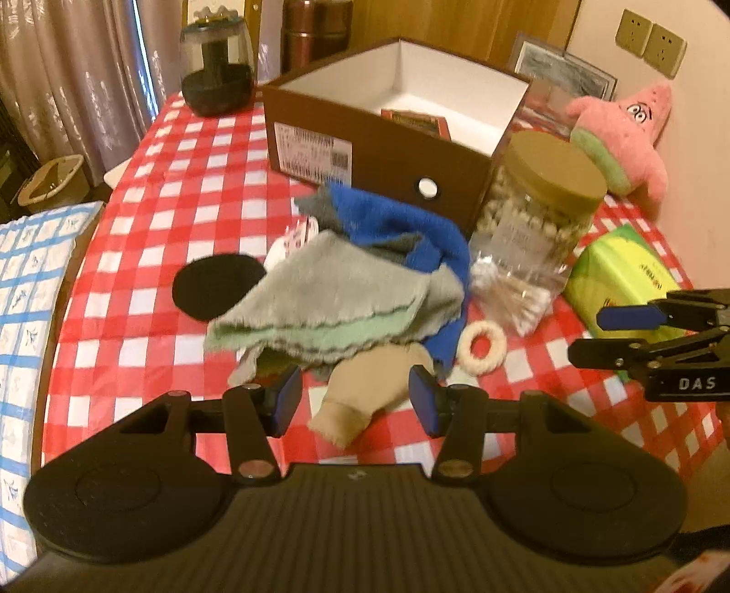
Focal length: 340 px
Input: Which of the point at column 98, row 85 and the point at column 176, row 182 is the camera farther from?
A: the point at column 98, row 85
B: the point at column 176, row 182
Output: A: the point at column 98, row 85
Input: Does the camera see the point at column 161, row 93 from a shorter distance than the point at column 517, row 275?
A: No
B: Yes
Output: A: No
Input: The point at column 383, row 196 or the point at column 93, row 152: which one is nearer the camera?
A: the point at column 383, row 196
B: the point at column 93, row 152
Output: A: the point at column 383, row 196
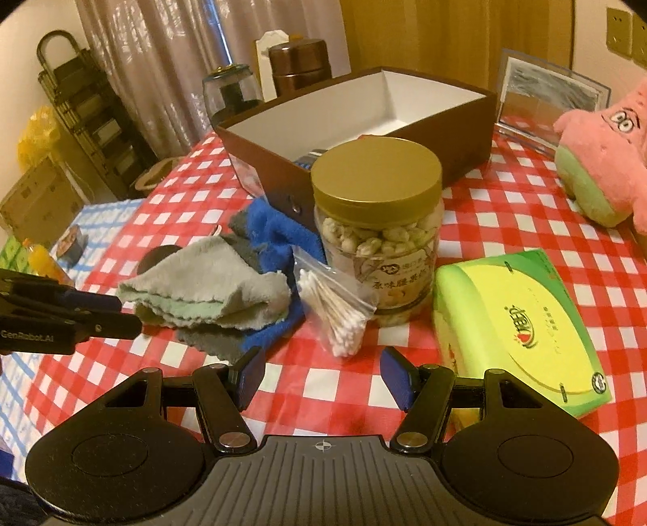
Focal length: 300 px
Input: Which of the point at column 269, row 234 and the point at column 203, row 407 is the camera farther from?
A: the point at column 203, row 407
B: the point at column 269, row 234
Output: B: the point at column 269, row 234
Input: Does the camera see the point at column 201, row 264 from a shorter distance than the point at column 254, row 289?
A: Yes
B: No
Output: B: No
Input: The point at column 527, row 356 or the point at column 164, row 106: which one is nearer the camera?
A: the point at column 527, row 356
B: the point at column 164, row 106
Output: A: the point at column 527, row 356
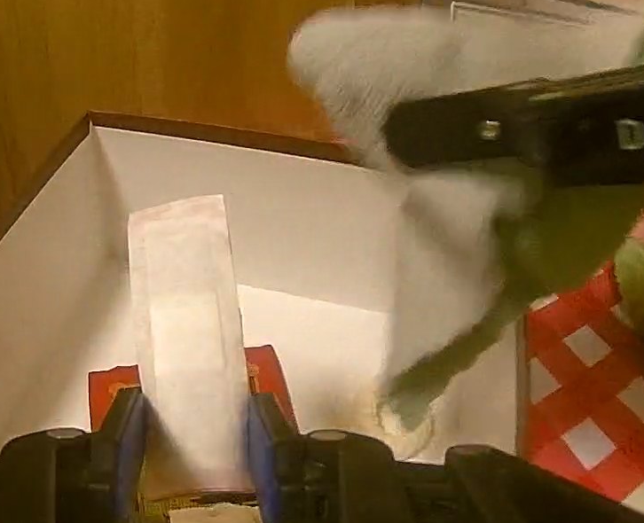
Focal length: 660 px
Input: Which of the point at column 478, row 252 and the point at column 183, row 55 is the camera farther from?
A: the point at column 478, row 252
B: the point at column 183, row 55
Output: B: the point at column 183, row 55
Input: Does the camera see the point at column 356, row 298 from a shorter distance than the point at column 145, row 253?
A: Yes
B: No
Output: B: No
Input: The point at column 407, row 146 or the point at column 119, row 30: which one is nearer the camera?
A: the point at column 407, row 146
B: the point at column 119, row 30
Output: A: the point at column 407, row 146
